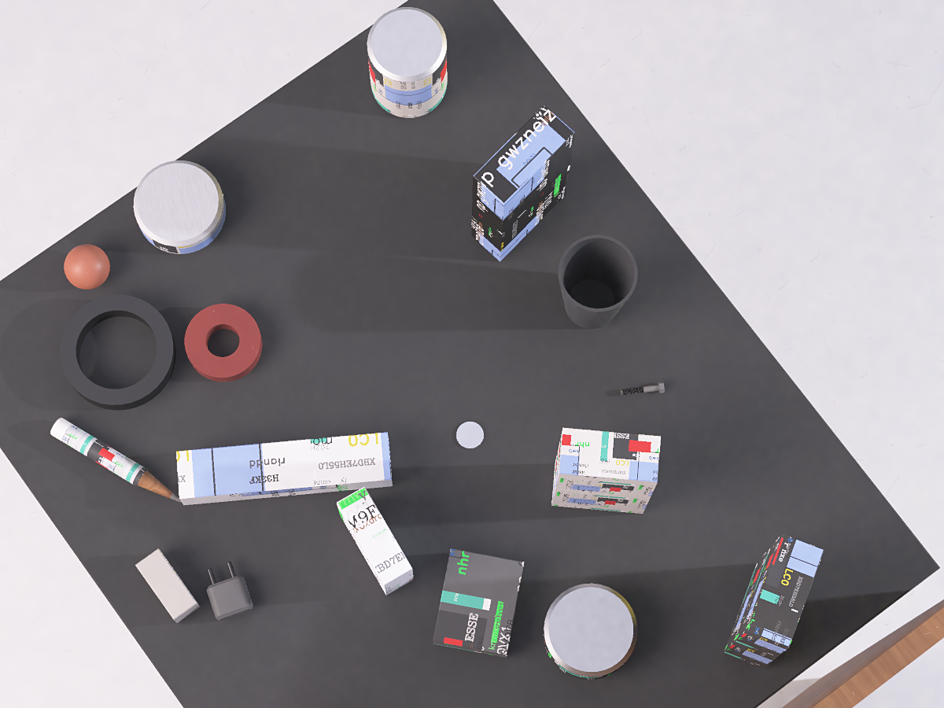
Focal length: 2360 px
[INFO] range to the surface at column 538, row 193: 7.1 ft
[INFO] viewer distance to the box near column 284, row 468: 7.1 ft
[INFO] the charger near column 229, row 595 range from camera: 7.1 ft
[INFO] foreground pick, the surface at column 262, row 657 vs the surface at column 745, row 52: The surface at column 262, row 657
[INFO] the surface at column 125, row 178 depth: 10.5 ft
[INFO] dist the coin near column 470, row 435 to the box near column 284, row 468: 0.6 ft
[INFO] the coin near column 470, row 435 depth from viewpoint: 7.3 ft
